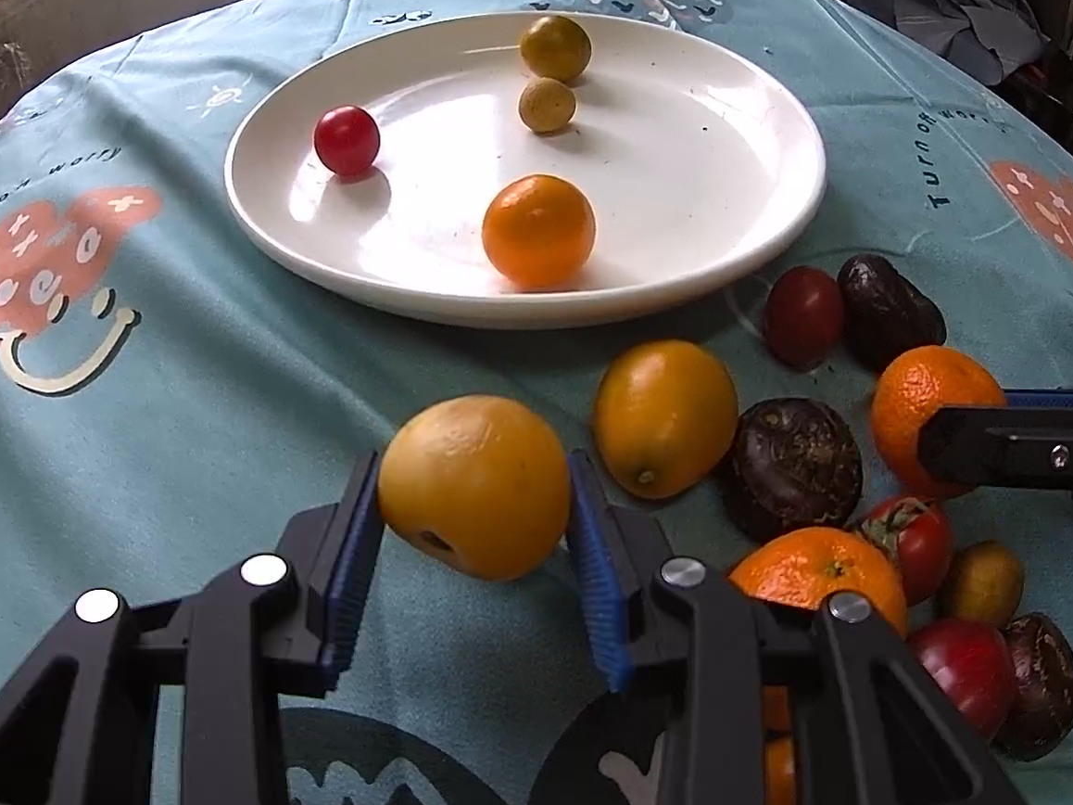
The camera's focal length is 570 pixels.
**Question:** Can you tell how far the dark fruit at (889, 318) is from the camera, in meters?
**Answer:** Roughly 0.138 meters

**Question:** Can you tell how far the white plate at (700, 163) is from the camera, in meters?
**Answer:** Roughly 0.233 meters

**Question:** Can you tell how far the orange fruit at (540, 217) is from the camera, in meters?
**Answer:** Roughly 0.167 meters

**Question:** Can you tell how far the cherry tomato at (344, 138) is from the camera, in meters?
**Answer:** Roughly 0.229 meters

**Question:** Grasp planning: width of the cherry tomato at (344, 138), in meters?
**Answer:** Roughly 0.028 meters

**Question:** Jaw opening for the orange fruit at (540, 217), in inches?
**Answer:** Roughly 1.4 inches

